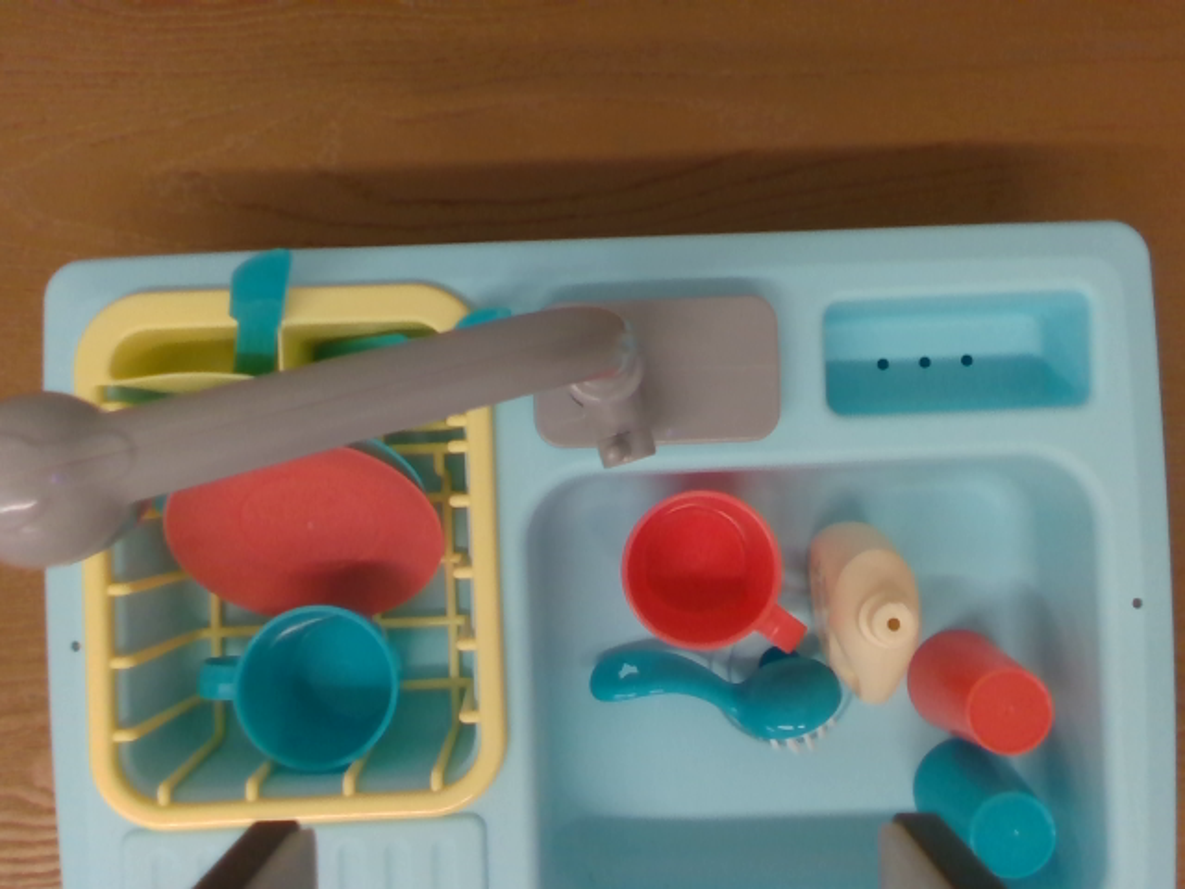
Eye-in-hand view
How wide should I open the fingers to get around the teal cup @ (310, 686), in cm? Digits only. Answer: 5.8
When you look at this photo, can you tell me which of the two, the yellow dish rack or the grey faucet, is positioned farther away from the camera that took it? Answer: yellow dish rack
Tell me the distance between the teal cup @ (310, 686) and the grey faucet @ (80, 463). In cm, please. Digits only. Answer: 26.2
